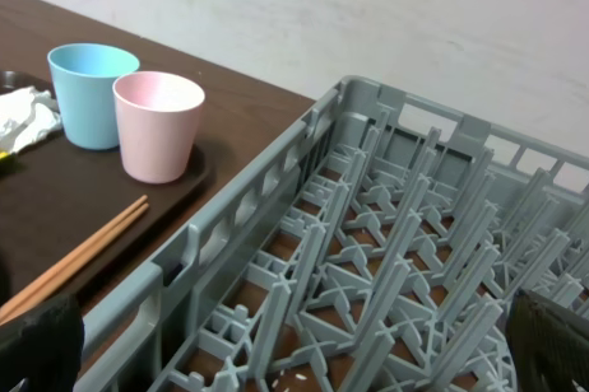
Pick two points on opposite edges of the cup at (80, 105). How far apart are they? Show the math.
Actual span ~ 9.6 cm
Edge pixels: (71, 142), (97, 45)
Apparent span = sqrt((97 - 71)**2 + (142 - 45)**2) = 100 px
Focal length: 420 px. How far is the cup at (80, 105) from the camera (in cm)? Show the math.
Distance from the camera = focal length * actual span / apparent span = 420 * 9.6 / 100 = 40.3 cm
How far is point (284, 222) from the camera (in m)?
0.362
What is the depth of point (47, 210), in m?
0.326
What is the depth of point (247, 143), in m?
0.490
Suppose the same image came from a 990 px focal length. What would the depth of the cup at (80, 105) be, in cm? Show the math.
Distance from the camera = focal length * actual span / apparent span = 990 * 9.6 / 100 = 95.0 cm
